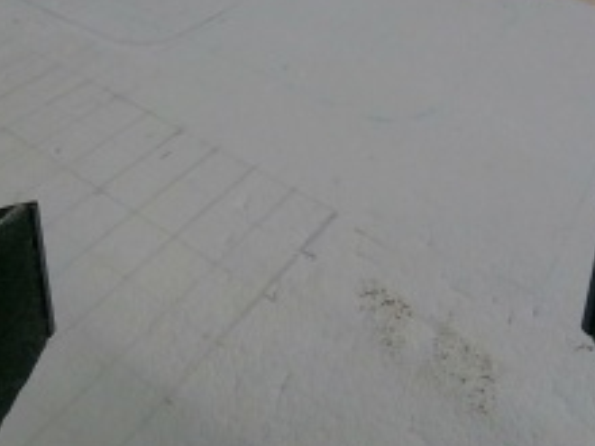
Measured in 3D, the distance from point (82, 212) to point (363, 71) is 158 mm.
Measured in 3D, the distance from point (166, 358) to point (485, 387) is 96 mm.
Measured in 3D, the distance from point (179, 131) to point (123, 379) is 117 mm.
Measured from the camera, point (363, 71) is 297 mm away.
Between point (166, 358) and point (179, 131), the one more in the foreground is point (166, 358).
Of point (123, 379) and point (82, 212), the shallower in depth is point (123, 379).
